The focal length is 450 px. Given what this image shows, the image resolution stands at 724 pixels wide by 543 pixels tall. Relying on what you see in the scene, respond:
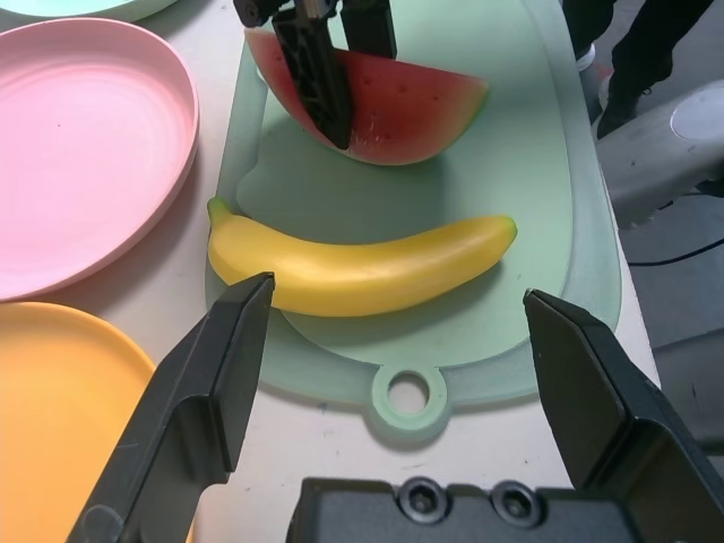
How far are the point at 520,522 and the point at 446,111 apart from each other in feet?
0.572

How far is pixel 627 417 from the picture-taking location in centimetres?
7.8

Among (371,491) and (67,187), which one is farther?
(67,187)

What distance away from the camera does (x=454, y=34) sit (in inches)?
11.09

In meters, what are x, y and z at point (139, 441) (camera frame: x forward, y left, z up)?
(0.070, 0.035, -0.027)

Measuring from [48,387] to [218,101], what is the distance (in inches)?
7.21

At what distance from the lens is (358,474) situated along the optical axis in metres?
0.190

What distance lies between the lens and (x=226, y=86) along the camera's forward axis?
279 millimetres

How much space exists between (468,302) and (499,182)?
6.9 centimetres

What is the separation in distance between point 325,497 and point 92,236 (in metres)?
0.232

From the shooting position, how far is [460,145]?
0.801ft

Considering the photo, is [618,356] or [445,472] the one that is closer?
[618,356]

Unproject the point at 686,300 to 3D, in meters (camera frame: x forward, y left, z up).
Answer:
(0.963, -0.704, -0.058)

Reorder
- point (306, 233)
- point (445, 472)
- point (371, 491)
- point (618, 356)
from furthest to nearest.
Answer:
1. point (306, 233)
2. point (445, 472)
3. point (618, 356)
4. point (371, 491)

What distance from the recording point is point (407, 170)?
0.793ft

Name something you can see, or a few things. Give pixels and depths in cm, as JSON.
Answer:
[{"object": "watermelon wedge", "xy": [378, 102], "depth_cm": 19.6}]

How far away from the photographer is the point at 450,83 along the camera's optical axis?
7.34 inches

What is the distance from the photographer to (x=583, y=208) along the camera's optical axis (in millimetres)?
222
